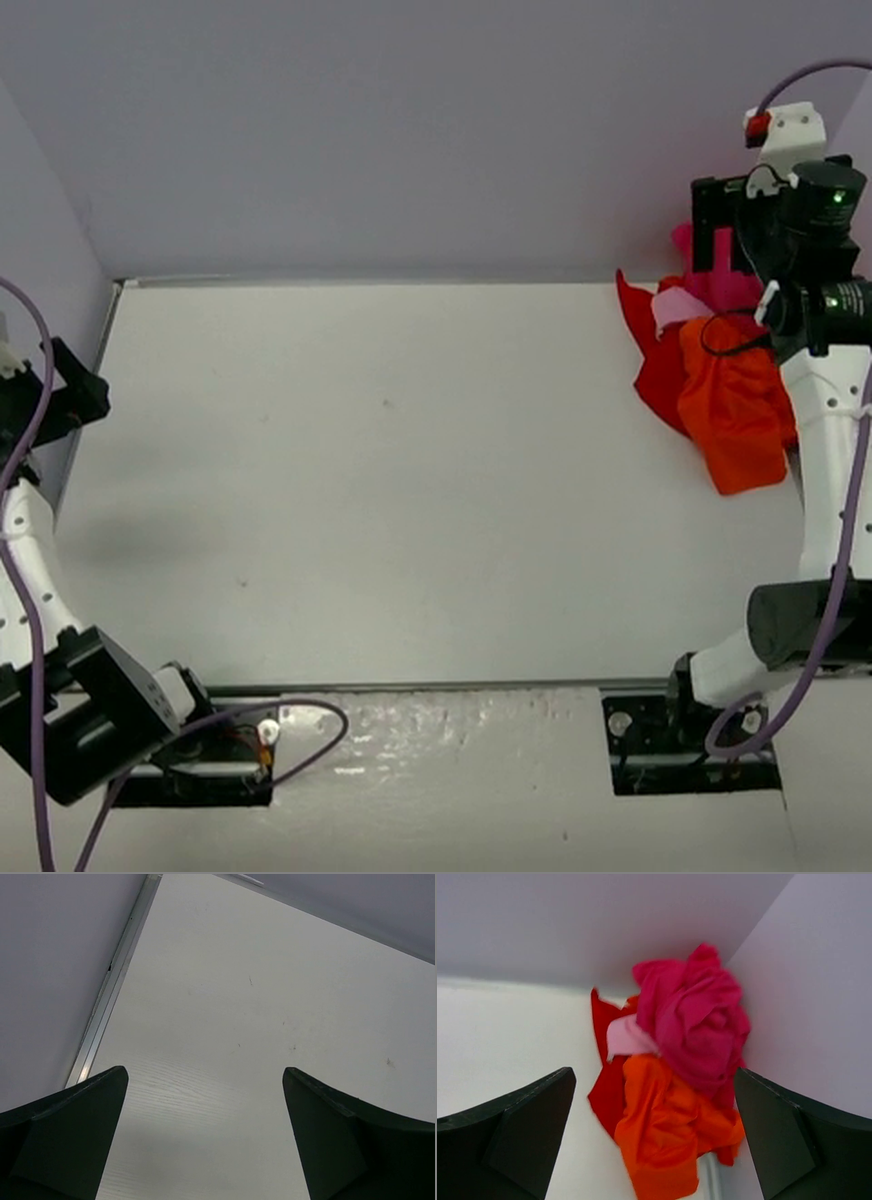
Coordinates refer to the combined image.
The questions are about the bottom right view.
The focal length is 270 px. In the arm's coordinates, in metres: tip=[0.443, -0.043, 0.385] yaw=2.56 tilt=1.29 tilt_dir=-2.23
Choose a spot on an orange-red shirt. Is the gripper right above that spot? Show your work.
Orange-red shirt: at (664, 1135)
Where the gripper would land: (600, 1131)
Error right in the picture: about 0.102 m
Error up in the picture: about -0.011 m
Picture right, in the arm's axes = (cos(yaw), sin(yaw)) = (cos(2.56), sin(2.56)) = (-0.836, 0.549)
Picture up, in the arm's axes = (-sin(yaw), cos(yaw)) = (-0.549, -0.836)
Move = error right * picture right + error up * picture up = 0.102 * (-0.836, 0.549) + (-0.011) * (-0.549, -0.836) = (-0.079, 0.065) m
Target = tip + move = (0.443, -0.043) + (-0.079, 0.065) = (0.364, 0.022) m
Length of the move = sqrt((-0.079)^2 + 0.065^2) = 0.102 m
Lined up (within 0.02 m)? 0.102 >= 0.02, so no
